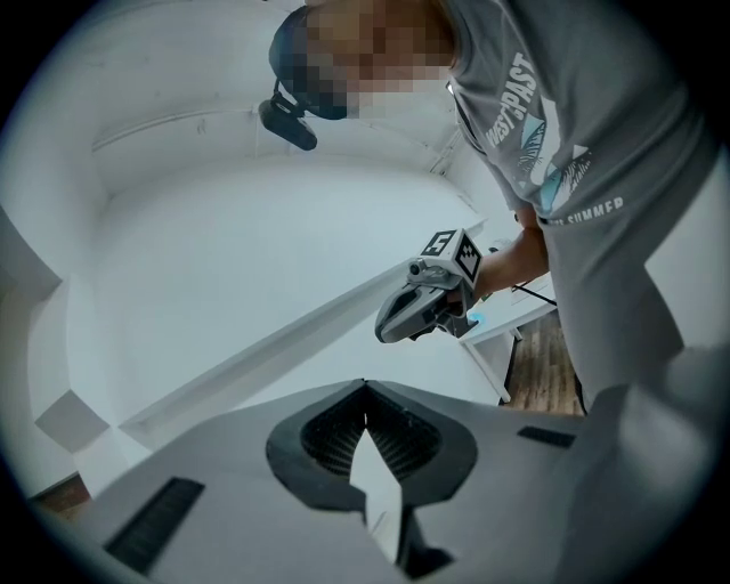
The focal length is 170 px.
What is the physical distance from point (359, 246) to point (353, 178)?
77.8cm

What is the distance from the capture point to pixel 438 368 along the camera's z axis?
1.00m

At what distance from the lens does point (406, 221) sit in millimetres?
1283

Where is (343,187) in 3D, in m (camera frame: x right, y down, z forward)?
(-0.165, -0.792, 1.178)

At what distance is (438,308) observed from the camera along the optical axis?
22.9 centimetres

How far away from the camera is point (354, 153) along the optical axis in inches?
61.44

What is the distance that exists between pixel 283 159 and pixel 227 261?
3.412 feet

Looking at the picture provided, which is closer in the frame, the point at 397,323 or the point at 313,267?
the point at 397,323

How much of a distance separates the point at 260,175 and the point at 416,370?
1604 mm

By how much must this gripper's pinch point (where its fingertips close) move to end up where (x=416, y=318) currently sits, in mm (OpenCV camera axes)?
(58, -19, 104)

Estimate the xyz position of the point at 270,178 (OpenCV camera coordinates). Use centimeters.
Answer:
(-63.1, -76.0, 94.0)

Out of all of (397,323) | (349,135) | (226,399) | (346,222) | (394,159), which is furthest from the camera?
(394,159)

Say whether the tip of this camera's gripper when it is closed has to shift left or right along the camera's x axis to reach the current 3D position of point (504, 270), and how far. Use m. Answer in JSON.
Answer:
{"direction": "right", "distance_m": 0.241}

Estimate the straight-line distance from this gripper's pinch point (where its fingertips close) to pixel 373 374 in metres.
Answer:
0.82

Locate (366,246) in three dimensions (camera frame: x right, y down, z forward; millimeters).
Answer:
(6, -265, 986)

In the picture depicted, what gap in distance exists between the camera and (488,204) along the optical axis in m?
2.44

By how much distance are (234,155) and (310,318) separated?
1.36 meters

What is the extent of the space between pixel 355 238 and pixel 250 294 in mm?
628

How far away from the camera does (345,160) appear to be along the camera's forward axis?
1413 millimetres

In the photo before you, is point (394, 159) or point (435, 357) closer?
point (435, 357)

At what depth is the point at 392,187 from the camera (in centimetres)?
148.9

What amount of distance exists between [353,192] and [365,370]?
3.993 ft

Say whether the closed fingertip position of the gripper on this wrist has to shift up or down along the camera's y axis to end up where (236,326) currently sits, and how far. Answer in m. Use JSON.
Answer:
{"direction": "down", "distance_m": 0.076}

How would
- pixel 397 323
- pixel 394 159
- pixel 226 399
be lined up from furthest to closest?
pixel 394 159 → pixel 226 399 → pixel 397 323

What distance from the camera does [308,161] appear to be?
46.74 inches

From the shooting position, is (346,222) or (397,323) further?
(346,222)

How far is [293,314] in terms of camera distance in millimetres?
665
